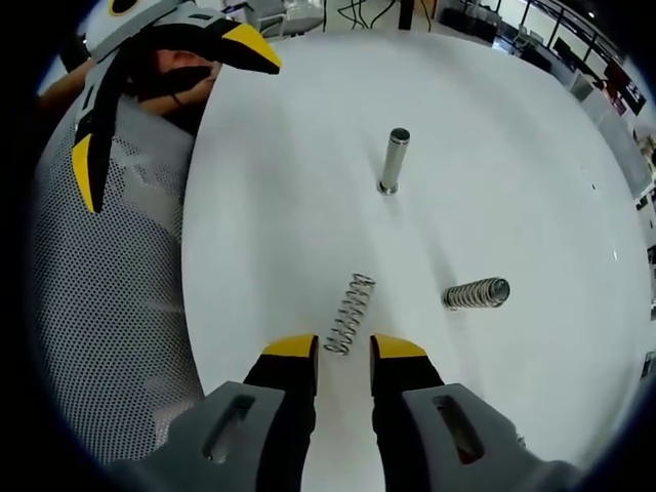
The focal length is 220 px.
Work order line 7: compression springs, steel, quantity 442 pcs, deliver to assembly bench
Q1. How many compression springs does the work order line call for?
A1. The work order line calls for 442 pcs.

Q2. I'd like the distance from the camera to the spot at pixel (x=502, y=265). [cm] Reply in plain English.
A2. About 14 centimeters from the camera.

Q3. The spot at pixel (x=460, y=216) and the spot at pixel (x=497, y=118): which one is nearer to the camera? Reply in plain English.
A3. The nearer one is the spot at pixel (x=460, y=216).

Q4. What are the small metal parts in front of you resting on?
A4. The small metal parts are resting on a white tabletop.

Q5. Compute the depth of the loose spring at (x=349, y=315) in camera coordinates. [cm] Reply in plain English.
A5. Depth: 13 centimeters.

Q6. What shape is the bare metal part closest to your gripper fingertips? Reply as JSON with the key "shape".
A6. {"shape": "helix"}

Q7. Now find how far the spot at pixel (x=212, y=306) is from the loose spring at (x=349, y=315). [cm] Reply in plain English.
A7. My estimate is 10 centimeters.

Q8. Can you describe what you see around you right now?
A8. I see a white tabletop with a few small metal parts on it, including a bare coil, an upright pin and a pin with a coil around it. My black, grey and yellow gripper fingers are at the bottom edge, and another similar gripper is at the upper left near a person's arm. A grey mesh surface is on the left, and a cluttered room is in the background.

